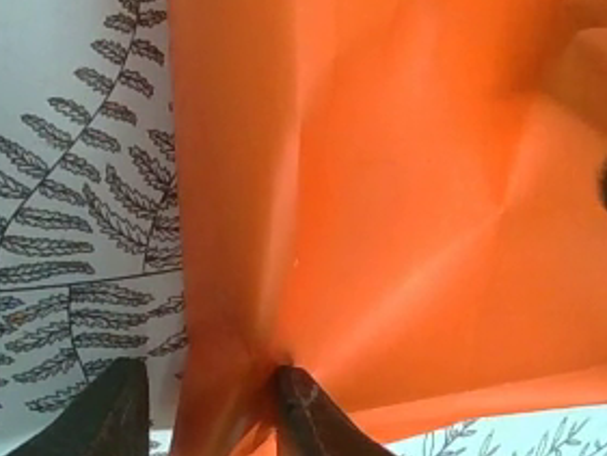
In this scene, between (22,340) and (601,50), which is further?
(601,50)

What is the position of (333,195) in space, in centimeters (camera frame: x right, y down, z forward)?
(0.5, -0.6, 15.5)

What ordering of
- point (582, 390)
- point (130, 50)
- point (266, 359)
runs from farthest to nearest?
point (582, 390)
point (266, 359)
point (130, 50)

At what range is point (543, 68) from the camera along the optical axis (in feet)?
0.55

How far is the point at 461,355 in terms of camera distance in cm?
18.9

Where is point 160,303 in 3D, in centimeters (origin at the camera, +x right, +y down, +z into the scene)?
(-2.5, 1.3, 14.7)

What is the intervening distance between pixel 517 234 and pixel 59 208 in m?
0.10

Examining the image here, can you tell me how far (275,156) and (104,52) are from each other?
33 mm

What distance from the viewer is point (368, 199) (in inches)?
6.32

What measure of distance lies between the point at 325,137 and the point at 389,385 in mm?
60

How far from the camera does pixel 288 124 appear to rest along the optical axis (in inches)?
5.59

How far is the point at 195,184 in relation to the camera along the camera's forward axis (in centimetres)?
14.0

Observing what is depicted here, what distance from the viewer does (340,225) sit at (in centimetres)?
15.8

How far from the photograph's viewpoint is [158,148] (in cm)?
13.8

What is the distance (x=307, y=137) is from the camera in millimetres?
147

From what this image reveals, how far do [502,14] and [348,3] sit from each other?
3.3cm

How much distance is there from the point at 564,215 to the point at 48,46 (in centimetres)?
11.2

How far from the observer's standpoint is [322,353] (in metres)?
0.17

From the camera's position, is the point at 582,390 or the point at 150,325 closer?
the point at 150,325

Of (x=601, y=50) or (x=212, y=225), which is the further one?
(x=601, y=50)

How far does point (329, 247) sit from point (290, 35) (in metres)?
0.04

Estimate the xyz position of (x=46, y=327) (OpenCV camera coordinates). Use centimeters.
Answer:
(-4.3, 1.6, 13.6)

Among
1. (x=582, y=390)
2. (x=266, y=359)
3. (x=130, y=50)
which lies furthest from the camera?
(x=582, y=390)
